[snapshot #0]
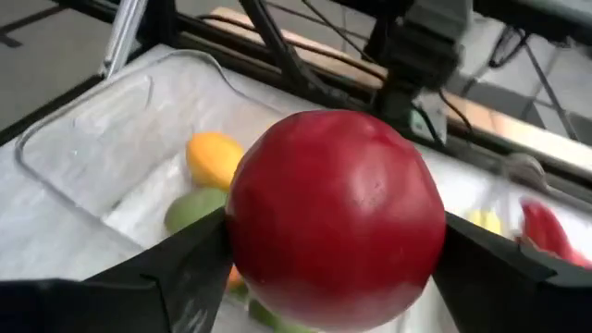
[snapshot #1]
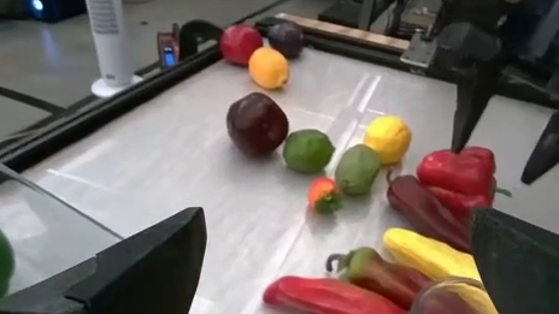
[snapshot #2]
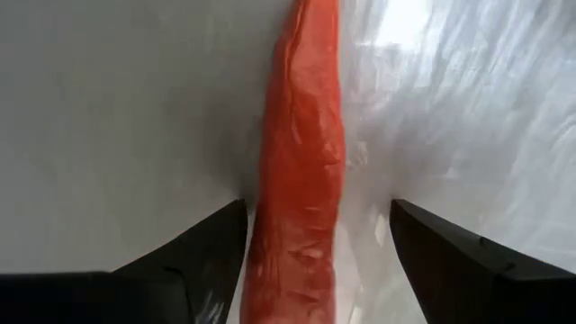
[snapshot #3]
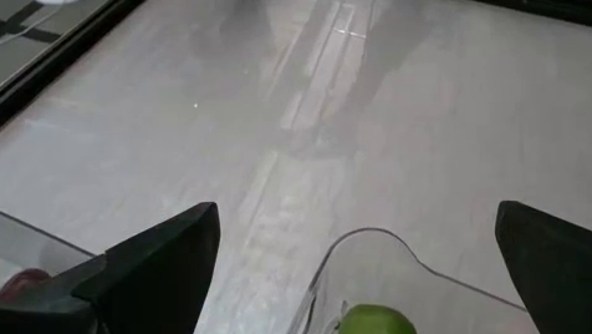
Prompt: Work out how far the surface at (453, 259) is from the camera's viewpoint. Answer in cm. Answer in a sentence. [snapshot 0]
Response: From where the picture was taken, the surface at (453, 259) is about 8.4 centimeters away.

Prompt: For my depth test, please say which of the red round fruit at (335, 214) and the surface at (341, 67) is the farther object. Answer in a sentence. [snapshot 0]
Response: Between the red round fruit at (335, 214) and the surface at (341, 67), the one lying at greater depth is the surface at (341, 67).

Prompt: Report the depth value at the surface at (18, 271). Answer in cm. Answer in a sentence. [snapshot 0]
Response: The distance between the lens and the surface at (18, 271) is 23.8 centimeters.

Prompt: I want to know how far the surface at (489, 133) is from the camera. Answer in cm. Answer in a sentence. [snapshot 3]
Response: Seen from the camera, the surface at (489, 133) lies at a depth of 44.1 centimeters.

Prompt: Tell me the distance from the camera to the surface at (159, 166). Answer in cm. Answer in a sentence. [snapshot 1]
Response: The camera sees the surface at (159, 166) at a depth of 41.7 centimeters.

